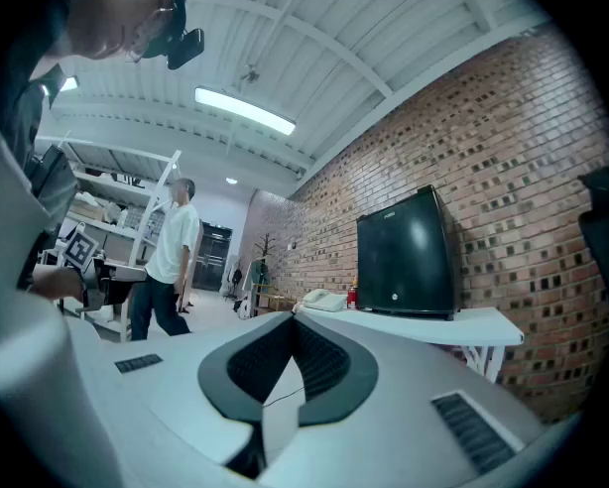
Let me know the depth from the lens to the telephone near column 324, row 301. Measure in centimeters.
Approx. 72 cm.
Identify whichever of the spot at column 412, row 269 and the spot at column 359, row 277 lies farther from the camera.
The spot at column 359, row 277.
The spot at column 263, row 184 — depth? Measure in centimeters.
Approx. 250 cm.
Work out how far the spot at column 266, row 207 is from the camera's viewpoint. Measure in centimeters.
Approx. 401 cm.
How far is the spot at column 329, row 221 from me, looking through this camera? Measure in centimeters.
Approx. 161 cm.
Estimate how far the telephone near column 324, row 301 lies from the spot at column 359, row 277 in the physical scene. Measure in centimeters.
Approx. 21 cm.
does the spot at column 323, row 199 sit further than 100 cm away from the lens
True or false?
True.
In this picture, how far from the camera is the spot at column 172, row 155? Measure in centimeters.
Approx. 171 cm.
